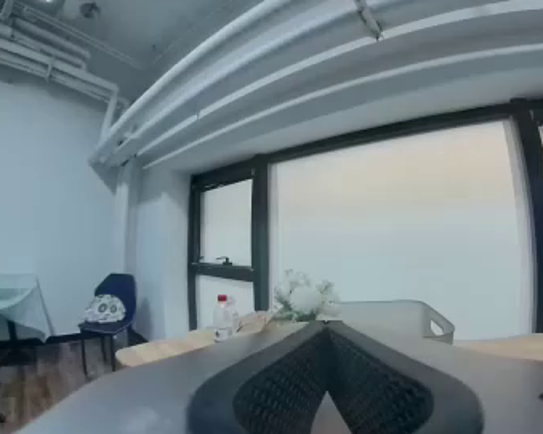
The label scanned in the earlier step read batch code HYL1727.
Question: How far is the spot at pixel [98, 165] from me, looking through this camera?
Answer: 8.2 ft

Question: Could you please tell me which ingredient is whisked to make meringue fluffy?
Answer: Egg whites

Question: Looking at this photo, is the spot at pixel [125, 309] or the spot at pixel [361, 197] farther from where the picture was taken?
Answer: the spot at pixel [125, 309]

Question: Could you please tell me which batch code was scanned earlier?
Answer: HYL1727

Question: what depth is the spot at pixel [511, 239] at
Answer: 2.6 ft

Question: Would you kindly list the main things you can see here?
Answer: I can see a bottle with a red cap, white flowers, a grey bin-like container, a dark blue chair with a patterned cushion, a cloth-covered table, windows and pipes.

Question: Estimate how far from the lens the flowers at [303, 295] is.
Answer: 1.6 ft

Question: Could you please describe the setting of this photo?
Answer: It is an indoor room with pale walls, white pipes along the ceiling and large dark-framed windows.

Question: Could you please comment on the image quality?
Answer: Slightly soft, with wide-angle distortion

